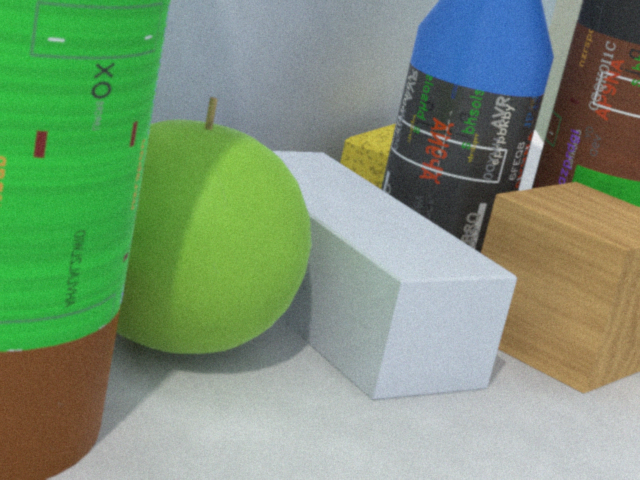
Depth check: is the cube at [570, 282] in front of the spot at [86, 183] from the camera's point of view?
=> no
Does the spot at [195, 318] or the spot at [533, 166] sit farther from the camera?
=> The spot at [533, 166] is more distant.
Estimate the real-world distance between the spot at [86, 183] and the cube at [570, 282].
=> Somewhere around 210mm.
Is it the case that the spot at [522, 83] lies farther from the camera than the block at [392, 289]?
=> yes
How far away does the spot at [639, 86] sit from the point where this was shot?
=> I'd say 493mm.
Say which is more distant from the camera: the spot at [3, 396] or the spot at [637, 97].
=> The spot at [637, 97] is deeper.
